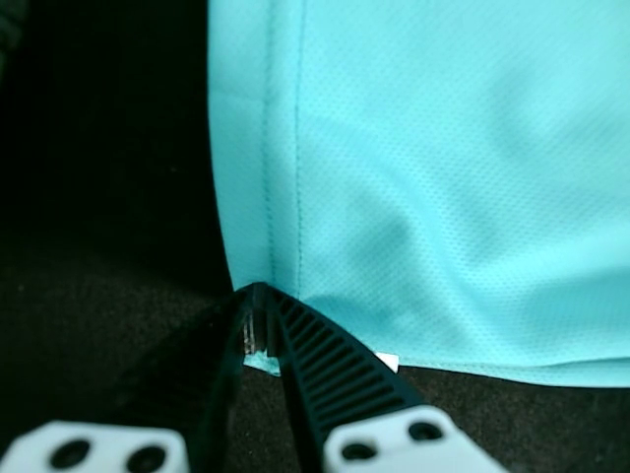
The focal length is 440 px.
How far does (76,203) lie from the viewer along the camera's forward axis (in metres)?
0.138

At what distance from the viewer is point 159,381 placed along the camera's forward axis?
0.089 metres

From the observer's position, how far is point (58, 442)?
71 millimetres

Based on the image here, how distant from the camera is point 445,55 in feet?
0.421

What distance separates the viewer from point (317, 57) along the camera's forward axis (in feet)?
0.405

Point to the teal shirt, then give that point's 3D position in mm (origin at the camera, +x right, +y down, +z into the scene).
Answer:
(443,177), at (39, -18, 135)

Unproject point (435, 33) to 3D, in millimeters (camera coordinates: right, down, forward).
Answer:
(34, -58, 127)

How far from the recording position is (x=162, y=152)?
0.133 metres

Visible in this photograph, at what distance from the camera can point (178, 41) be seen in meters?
0.125

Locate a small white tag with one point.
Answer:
(389,363)

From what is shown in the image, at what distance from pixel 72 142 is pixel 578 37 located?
0.494 feet

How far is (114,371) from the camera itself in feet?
0.505

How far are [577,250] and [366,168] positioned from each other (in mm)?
72

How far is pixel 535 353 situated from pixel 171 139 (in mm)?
132

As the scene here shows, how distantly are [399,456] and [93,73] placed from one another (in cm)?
12.5

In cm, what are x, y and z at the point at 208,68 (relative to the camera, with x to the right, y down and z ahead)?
(-3.0, -4.7, 12.6)
